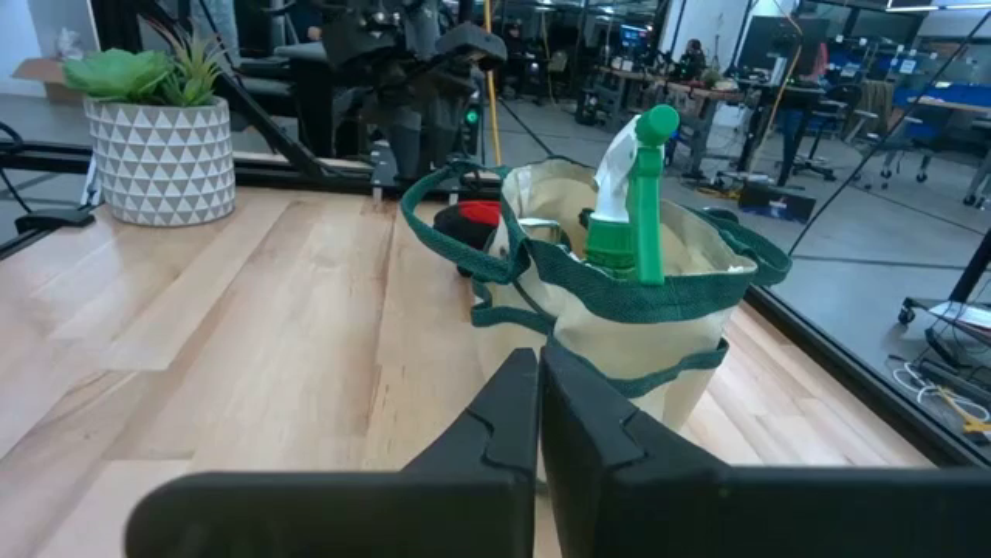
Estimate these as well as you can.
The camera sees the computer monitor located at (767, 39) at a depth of 408.6 centimetres.
